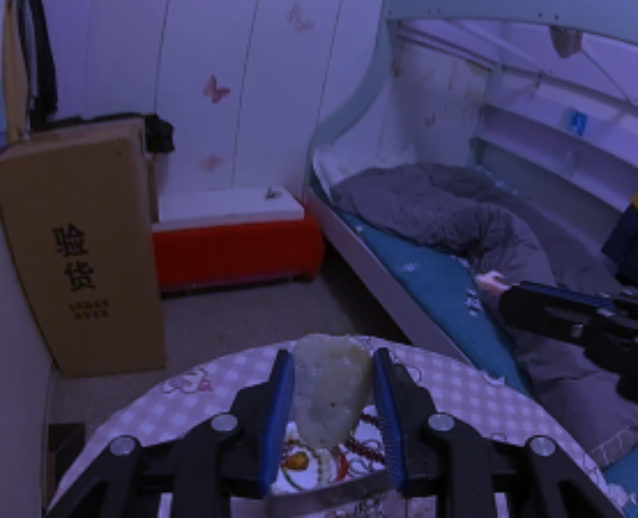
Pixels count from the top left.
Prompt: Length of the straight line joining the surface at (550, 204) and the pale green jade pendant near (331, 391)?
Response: about 202 cm

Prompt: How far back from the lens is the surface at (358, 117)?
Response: about 166 cm

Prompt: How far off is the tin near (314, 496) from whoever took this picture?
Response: about 19 cm

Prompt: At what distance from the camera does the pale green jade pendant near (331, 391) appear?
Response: about 12 cm

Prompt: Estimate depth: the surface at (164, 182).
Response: about 148 cm

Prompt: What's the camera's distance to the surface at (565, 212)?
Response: about 151 cm

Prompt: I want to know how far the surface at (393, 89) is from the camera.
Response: about 166 cm

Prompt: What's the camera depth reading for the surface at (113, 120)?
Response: about 110 cm

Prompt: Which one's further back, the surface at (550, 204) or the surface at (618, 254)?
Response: the surface at (550, 204)

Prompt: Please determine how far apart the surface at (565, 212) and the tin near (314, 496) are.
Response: about 194 cm

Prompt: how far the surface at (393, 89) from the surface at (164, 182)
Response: about 126 cm

